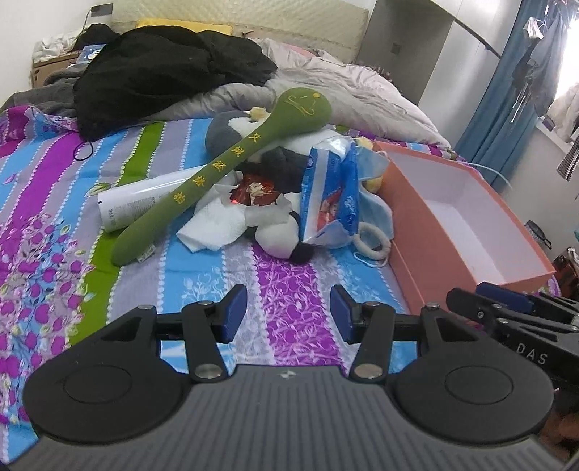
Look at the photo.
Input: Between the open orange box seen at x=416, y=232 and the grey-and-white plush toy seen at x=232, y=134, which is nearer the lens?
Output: The open orange box, it seems.
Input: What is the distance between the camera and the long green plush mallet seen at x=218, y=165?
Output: It's roughly 367 millimeters from the lens.
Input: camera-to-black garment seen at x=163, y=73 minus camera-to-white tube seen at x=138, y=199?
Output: Estimated 137 millimeters.
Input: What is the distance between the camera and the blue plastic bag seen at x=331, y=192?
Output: Approximately 369 millimeters.
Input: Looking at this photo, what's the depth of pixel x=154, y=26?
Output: 491 millimeters.
